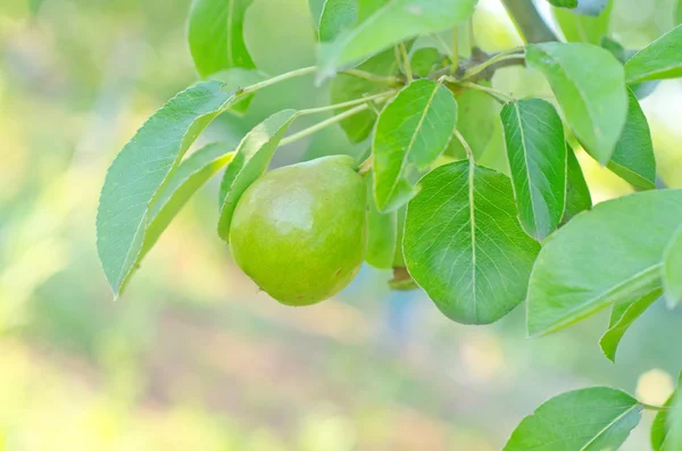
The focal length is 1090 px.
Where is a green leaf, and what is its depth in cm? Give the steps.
Position in the image: (149, 175)
Endpoints: (101, 261), (206, 82)
Size in the image = √((206 − 101)² + (261 − 82)²) = 208 px
Actual size ≈ 6.9 cm
Depth = focal length × actual size / size in the image = 1090 × 6.9 / 208 = 36.2 cm
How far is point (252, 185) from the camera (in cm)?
37.5
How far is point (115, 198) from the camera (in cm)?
36.0
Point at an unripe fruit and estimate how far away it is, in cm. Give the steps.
Position in the image: (302, 230)
Endpoints: (265, 291), (348, 157)
Size in the image = √((348 − 265)² + (291 − 157)²) = 158 px
Actual size ≈ 5.4 cm
Depth = focal length × actual size / size in the image = 1090 × 5.4 / 158 = 37.3 cm
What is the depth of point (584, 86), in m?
0.305
